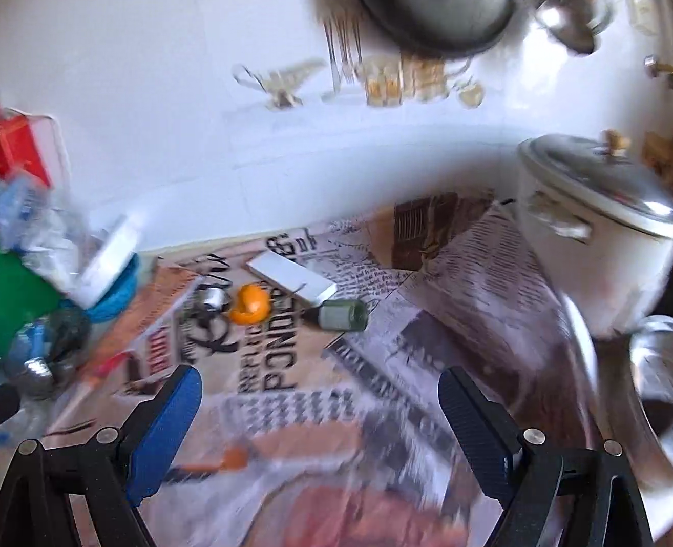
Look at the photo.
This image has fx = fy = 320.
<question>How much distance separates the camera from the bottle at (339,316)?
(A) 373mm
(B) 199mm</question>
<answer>(A)</answer>
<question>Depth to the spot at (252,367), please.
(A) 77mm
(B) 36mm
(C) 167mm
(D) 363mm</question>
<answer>(D)</answer>
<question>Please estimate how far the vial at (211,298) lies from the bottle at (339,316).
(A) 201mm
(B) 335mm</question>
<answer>(A)</answer>
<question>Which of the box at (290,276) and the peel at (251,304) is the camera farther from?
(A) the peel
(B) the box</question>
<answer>(B)</answer>
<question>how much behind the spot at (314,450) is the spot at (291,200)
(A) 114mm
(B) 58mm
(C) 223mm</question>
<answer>(C)</answer>
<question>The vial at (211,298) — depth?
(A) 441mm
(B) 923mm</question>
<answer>(A)</answer>
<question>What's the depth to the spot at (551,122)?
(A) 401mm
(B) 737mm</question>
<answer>(A)</answer>
